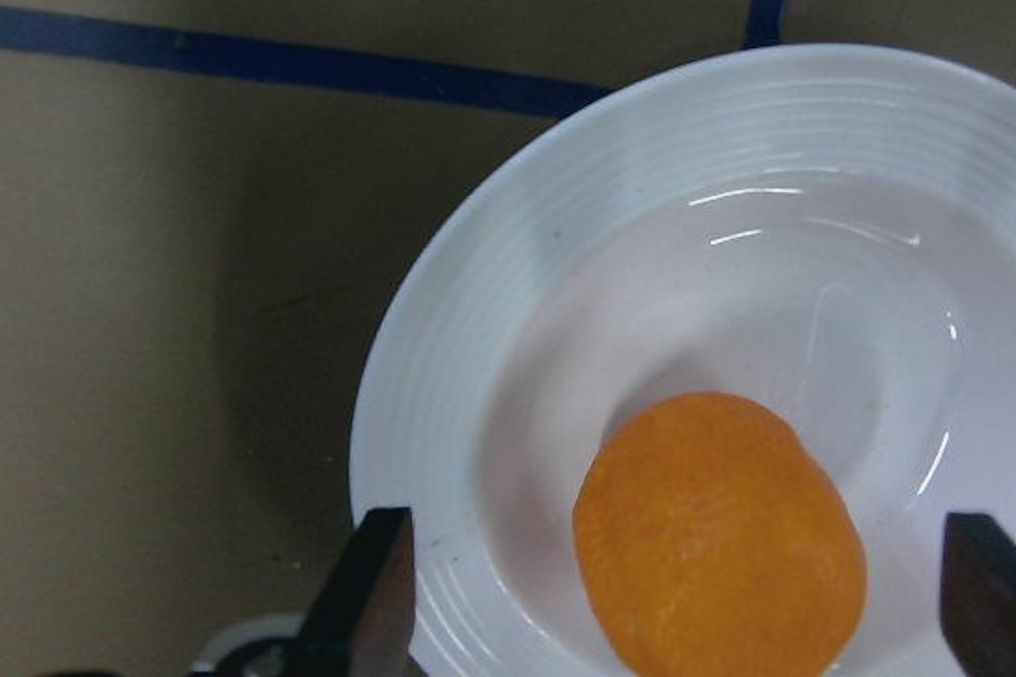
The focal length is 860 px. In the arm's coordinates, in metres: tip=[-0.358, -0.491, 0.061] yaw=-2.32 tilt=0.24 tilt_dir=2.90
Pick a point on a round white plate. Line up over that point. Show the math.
Round white plate: at (864, 239)
Spot straight below the gripper: (618, 367)
Error right in the image ≈ 0.061 m
Error up in the image ≈ 0.035 m
Image right, in the arm's axes = (cos(yaw), sin(yaw)) = (cos(-2.32), sin(-2.32)) = (-0.681, -0.732)
Image up, in the arm's axes = (-sin(yaw), cos(yaw)) = (0.732, -0.681)
Move = error right * image right + error up * image up = 0.061 * (-0.681, -0.732) + 0.035 * (0.732, -0.681) = (-0.016, -0.068) m
Target = tip + move = (-0.358, -0.491) + (-0.016, -0.068) = (-0.374, -0.559) m
Distance to move = sqrt((-0.016)^2 + (-0.068)^2) = 0.070 m
Lined up before moving (within 0.02 m)? 0.070 >= 0.02, so no
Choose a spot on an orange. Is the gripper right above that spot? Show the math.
Orange: at (718, 545)
Spot straight below the gripper: (618, 367)
Error right in the image ≈ 0.016 m
Error up in the image ≈ -0.020 m
Image right, in the arm's axes = (cos(yaw), sin(yaw)) = (cos(-2.32), sin(-2.32)) = (-0.681, -0.732)
Image up, in the arm's axes = (-sin(yaw), cos(yaw)) = (0.732, -0.681)
Move = error right * image right + error up * image up = 0.016 * (-0.681, -0.732) + (-0.020) * (0.732, -0.681) = (-0.026, 0.002) m
Target = tip + move = (-0.358, -0.491) + (-0.026, 0.002) = (-0.384, -0.489) m
Distance to move = sqrt((-0.026)^2 + 0.002^2) = 0.026 m
Lined up (within 0.02 m)? 0.026 >= 0.02, so no
